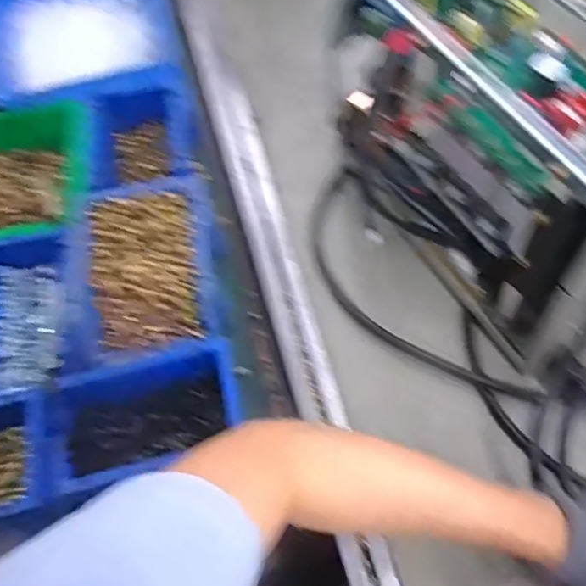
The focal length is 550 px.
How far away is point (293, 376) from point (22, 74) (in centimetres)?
59.2

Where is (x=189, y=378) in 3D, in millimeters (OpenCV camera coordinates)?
(-85, 74, 476)

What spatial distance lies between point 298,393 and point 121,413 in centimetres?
15.8

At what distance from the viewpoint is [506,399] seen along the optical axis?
0.48 metres

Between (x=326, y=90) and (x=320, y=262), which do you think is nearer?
(x=320, y=262)

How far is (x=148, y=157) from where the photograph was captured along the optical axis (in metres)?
0.70

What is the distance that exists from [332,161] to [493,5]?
0.25 m

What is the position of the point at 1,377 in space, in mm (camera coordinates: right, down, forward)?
(-262, 80, 536)

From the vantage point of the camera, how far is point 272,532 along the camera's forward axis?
0.32m

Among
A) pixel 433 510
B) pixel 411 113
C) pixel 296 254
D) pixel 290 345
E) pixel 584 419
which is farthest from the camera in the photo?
pixel 296 254

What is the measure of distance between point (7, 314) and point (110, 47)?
0.46 m

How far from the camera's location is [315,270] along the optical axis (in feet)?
2.01

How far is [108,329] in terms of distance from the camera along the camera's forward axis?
0.52 m

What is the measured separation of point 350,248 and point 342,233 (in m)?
0.02

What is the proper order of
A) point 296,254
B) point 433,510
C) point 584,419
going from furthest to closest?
point 296,254 > point 584,419 > point 433,510

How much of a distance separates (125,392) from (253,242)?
23.7cm

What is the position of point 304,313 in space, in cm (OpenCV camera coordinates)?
(1.5, 2.3, 58.2)

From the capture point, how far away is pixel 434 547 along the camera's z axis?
0.45m

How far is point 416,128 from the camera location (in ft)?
1.68

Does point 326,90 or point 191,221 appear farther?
point 326,90

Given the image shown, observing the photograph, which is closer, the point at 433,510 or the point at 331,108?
the point at 433,510

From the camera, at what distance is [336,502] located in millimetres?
327

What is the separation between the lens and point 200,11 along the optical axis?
0.86 m
